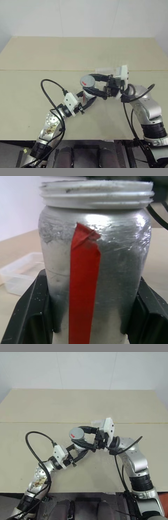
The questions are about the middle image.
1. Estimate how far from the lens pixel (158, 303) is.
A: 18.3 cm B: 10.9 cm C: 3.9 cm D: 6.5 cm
D: 6.5 cm
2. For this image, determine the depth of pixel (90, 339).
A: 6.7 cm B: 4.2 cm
A: 6.7 cm
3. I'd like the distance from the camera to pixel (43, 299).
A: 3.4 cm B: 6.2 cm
B: 6.2 cm
